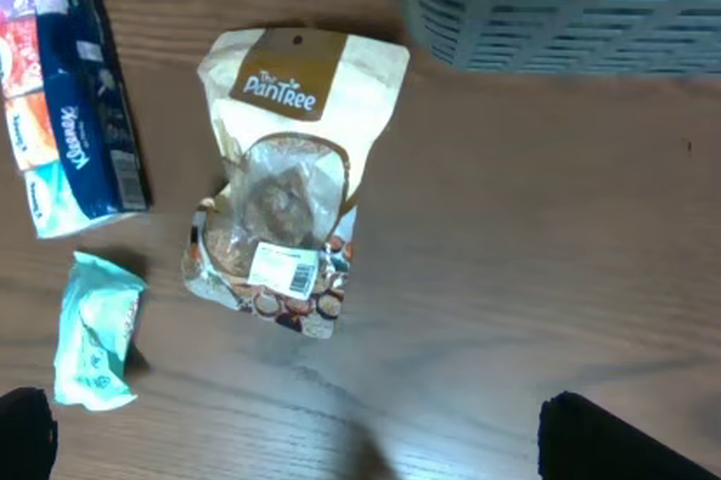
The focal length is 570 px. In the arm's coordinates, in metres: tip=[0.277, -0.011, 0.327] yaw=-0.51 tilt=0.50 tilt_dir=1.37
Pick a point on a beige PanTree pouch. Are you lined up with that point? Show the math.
Beige PanTree pouch: pixel (302, 82)
Going straight down, the gripper lands at: (366, 274)
Gap right in the image ≈ -0.042 m
Gap up in the image ≈ 0.135 m
Image right, in the arm's axes = (cos(yaw), sin(yaw)) = (cos(-0.51), sin(-0.51)) = (0.873, -0.488)
Image up, in the arm's axes = (-sin(yaw), cos(yaw)) = (0.488, 0.873)
Move = gap right × image right + gap up × image up = -0.042 × (0.873, -0.488) + 0.135 × (0.488, 0.873) = (0.029, 0.138) m
Goal = tip + move = (0.277, -0.011) + (0.029, 0.138) = (0.306, 0.127) m
Distance to move = √(0.029² + 0.138²) = 0.141 m
Lined up (within 0.02 m)? 0.141 ≥ 0.02, so no
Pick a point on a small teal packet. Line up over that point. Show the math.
Small teal packet: pixel (105, 288)
Going straight down, the gripper lands at: (366, 274)
Gap right in the image ≈ -0.190 m
Gap up in the image ≈ -0.012 m
Image right, in the arm's axes = (cos(yaw), sin(yaw)) = (cos(-0.51), sin(-0.51)) = (0.873, -0.488)
Image up, in the arm's axes = (-sin(yaw), cos(yaw)) = (0.488, 0.873)
Move = gap right × image right + gap up × image up = -0.190 × (0.873, -0.488) + (-0.012) × (0.488, 0.873) = (-0.172, 0.082) m
Goal = tip + move = (0.277, -0.011) + (-0.172, 0.082) = (0.105, 0.071) m
Distance to move = √((-0.172)² + 0.082²) = 0.191 m
Lined up before moving (within 0.02 m)? 0.191 ≥ 0.02, so no
